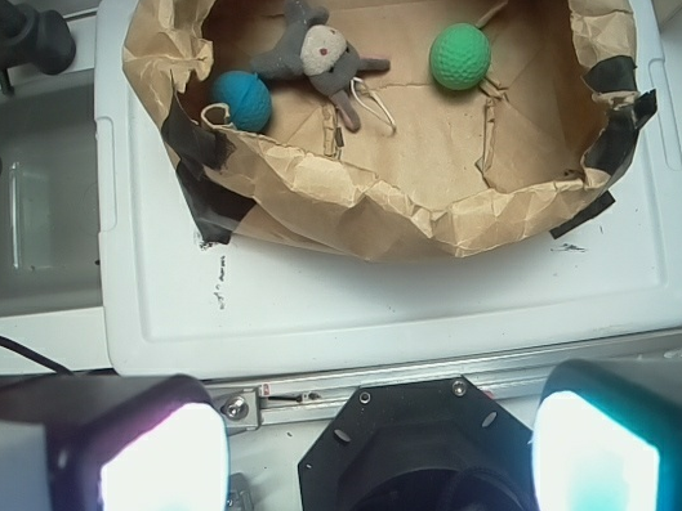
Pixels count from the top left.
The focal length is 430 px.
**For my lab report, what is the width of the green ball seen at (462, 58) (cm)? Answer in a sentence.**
A grasp on the green ball seen at (462, 58) requires a jaw opening of about 3.9 centimeters.

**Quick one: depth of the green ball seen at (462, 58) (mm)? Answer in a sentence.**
The depth of the green ball seen at (462, 58) is 269 millimeters.

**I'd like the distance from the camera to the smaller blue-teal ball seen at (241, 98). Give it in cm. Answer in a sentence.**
From the viewpoint of this photo, the smaller blue-teal ball seen at (241, 98) is 26.5 centimeters away.

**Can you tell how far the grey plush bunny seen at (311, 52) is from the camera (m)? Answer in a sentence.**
From the viewpoint of this photo, the grey plush bunny seen at (311, 52) is 0.261 meters away.

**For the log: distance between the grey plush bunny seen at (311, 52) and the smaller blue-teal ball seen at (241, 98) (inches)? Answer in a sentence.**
A straight line from the grey plush bunny seen at (311, 52) to the smaller blue-teal ball seen at (241, 98) would be 2.1 inches long.

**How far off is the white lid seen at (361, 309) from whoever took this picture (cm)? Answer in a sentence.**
The distance from the camera to the white lid seen at (361, 309) is 27.8 centimeters.

